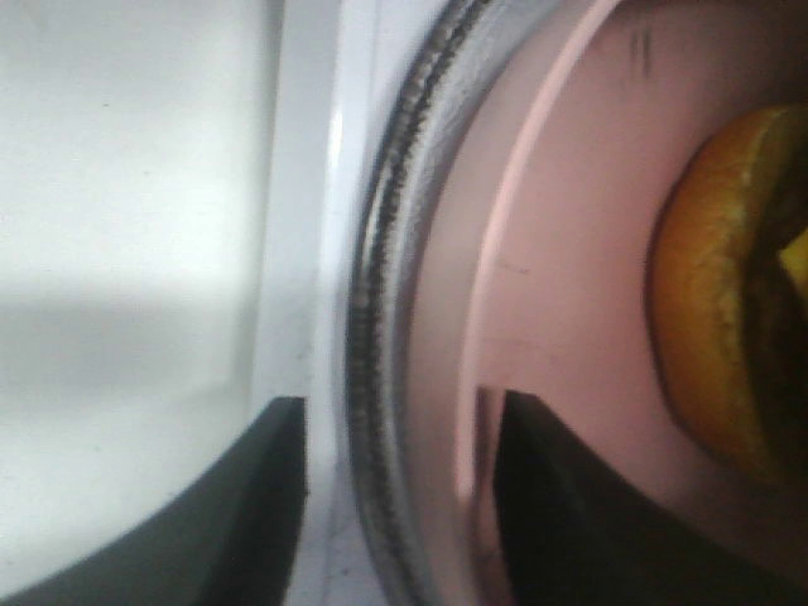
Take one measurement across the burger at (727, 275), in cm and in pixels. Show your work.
True size ≈ 8.8 cm
Endpoints: (727, 125), (727, 463)
Apparent size = 463 - 125 = 338 px
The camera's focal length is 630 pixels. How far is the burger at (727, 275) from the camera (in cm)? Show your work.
Depth = focal length * true size / apparent size = 630 * 8.8 / 338 = 16.4 cm
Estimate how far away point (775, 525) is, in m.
0.18
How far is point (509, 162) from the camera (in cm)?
10.0
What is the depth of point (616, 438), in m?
0.17
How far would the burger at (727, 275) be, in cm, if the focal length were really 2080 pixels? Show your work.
Depth = focal length * true size / apparent size = 2080 * 8.8 / 338 = 54.2 cm
